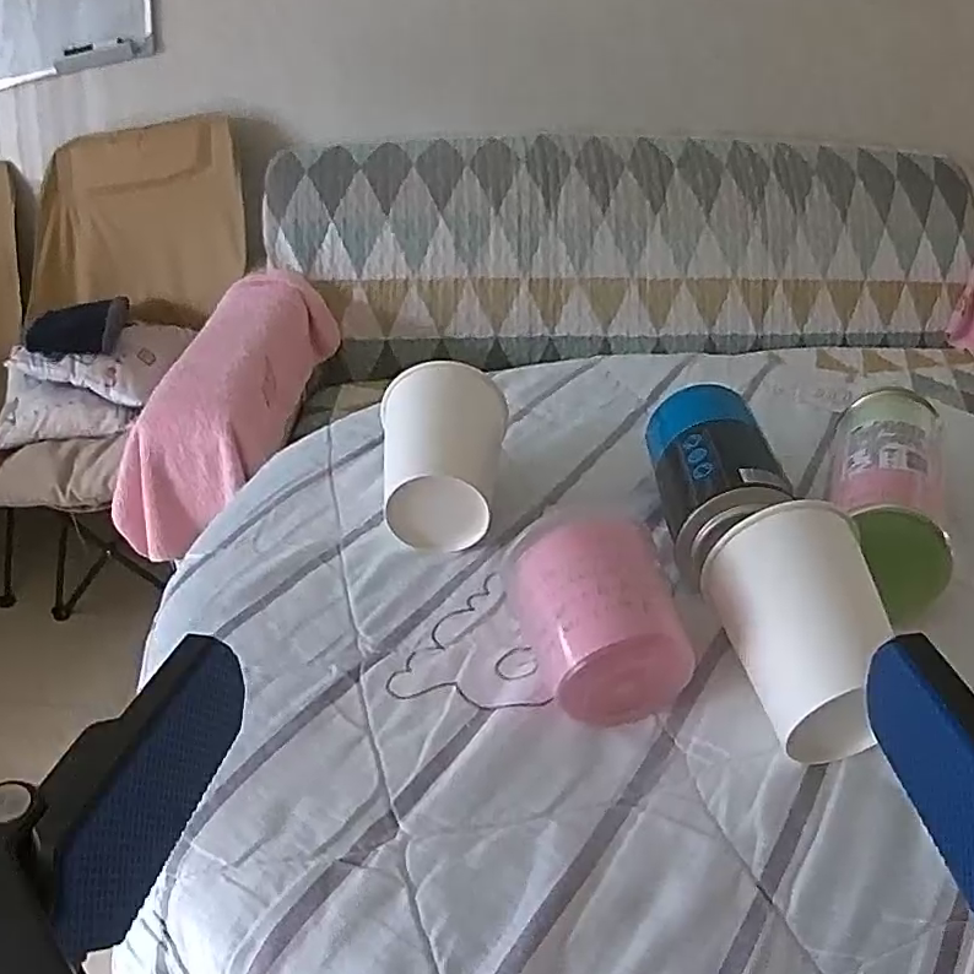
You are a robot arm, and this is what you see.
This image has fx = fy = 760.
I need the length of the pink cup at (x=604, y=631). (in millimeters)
About 84 mm.

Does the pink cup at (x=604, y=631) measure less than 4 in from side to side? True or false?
true

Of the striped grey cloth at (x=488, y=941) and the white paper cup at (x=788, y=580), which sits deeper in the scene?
The white paper cup is the farther one.

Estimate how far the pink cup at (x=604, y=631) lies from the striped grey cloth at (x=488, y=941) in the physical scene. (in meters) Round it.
approx 0.11 m

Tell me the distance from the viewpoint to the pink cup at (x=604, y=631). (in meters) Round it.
Around 0.26 m.

